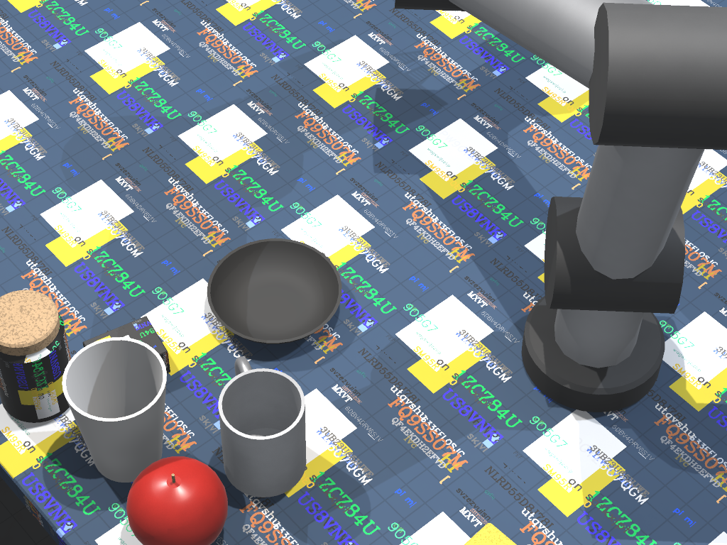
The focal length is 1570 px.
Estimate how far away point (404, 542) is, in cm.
131.3
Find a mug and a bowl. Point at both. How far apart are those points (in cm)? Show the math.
Mug: pixel (263, 415), depth ~ 136.4 cm
Bowl: pixel (274, 291), depth ~ 147.8 cm
Gap across the image ~ 10.7 cm
Depth gap = 147.8 - 136.4 = 11.4 cm
Total distance = sqrt(gap across the image**2 + depth gap**2) = sqrt(10.7**2 + 11.4**2) = 15.6 cm
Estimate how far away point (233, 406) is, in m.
1.331
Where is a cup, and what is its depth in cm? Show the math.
Position in the image: (117, 393)
Opposite edges: (97, 340), (151, 463)
Size in pixels = sqrt((151 - 97)**2 + (463 - 340)**2) = 134 px
True size ~ 11.6 cm
Depth = focal length * true size / size in pixels = 1570 * 11.6 / 134 = 135.9 cm
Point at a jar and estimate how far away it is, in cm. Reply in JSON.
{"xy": [32, 357], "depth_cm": 131.0}
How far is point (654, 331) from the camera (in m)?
1.416
